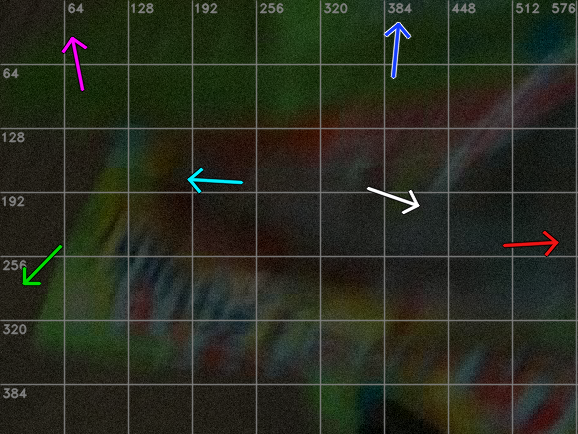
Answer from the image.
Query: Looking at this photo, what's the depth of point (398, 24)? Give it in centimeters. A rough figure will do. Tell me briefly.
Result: Somewhere near 17cm.
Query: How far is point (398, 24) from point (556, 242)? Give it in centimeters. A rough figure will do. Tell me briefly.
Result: It's about 5cm.
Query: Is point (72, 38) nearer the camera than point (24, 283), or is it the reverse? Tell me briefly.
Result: Should be point (72, 38).
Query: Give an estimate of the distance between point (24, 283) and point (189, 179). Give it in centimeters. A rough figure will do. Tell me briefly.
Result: About 15cm.
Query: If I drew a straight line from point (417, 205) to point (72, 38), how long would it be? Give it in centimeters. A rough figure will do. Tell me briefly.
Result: Estimated: 8cm.
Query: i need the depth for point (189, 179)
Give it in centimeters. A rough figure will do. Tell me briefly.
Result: Roughly 19cm from the viewpoint.
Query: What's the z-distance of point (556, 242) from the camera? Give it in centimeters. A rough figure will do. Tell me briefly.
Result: Somewhere near 17cm.
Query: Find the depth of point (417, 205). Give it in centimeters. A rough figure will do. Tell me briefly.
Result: 17cm, roughly.
